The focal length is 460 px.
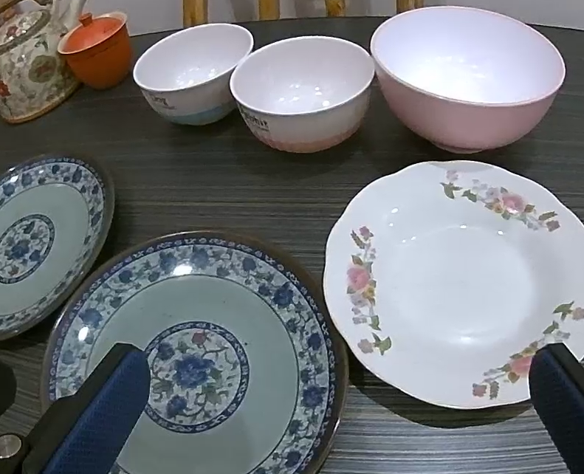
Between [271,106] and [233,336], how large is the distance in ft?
0.679

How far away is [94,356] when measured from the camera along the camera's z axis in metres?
0.250

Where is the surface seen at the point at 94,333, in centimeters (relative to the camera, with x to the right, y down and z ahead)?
(-12.3, 6.0, 25.9)

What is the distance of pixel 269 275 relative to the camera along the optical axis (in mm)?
266

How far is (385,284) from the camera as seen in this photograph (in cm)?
25.0

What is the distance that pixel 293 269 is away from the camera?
0.263 metres

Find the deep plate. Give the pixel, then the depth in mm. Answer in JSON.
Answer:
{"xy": [195, 382], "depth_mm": 239}

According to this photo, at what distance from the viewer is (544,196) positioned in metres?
0.265

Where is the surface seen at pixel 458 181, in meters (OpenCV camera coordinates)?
(0.111, -0.036, 0.288)

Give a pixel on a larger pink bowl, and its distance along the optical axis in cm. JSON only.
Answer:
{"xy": [465, 75], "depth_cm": 34.7}

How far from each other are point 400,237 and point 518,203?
0.085 m

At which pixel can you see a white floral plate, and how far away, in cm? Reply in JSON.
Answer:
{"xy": [463, 283], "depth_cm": 24.9}

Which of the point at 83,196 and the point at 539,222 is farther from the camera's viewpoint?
the point at 83,196

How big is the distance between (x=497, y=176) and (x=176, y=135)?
270 mm

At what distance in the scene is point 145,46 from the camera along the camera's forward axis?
53.5 centimetres

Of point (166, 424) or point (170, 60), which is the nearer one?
point (166, 424)

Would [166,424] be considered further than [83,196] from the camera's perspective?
No

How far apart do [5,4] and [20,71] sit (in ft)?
0.505

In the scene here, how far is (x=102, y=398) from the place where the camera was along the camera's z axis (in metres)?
0.087

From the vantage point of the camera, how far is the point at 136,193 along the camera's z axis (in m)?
0.347
